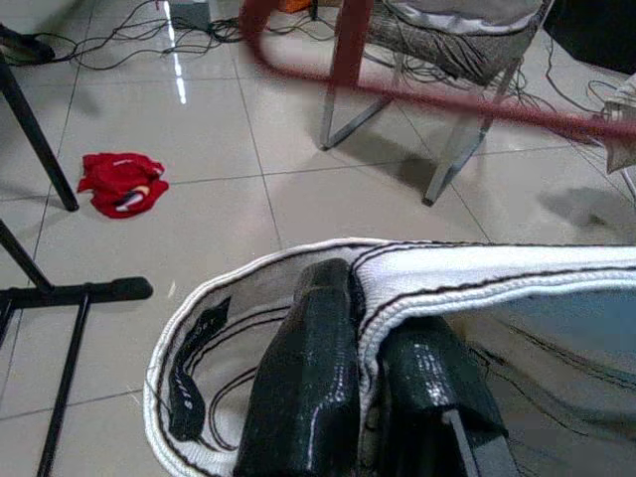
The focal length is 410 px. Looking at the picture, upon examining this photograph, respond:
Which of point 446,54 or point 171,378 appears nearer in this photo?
point 171,378

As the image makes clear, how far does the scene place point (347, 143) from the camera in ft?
4.149

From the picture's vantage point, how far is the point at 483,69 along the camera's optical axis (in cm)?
83.7

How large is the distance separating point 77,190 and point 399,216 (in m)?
0.851

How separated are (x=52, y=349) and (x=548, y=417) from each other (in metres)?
0.913

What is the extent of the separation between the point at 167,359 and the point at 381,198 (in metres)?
1.055

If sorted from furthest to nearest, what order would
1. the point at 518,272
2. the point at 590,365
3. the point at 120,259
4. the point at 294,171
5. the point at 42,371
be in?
the point at 294,171
the point at 120,259
the point at 42,371
the point at 590,365
the point at 518,272

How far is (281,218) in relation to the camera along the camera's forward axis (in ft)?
3.446

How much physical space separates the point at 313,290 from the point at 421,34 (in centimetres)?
95.5

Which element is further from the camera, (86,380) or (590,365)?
(86,380)

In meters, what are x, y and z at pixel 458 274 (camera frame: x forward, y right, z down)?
(0.068, 0.024, 0.006)

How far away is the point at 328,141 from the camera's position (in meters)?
1.215

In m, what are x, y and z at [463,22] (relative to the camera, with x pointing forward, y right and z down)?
(0.866, 0.314, -0.474)

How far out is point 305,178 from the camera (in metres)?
1.149

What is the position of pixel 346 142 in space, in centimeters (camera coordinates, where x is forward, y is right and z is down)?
(126.4, 8.4, -30.6)

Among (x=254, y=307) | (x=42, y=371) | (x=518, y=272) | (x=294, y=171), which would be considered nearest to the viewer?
(x=518, y=272)

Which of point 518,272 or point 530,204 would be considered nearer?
point 518,272

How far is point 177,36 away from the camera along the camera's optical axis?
1567 mm

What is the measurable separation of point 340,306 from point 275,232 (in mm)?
964

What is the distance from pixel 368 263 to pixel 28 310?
38.53 inches

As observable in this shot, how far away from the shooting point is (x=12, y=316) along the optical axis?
818 mm

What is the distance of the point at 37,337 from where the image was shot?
2.621 feet

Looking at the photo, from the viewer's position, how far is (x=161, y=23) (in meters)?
1.616
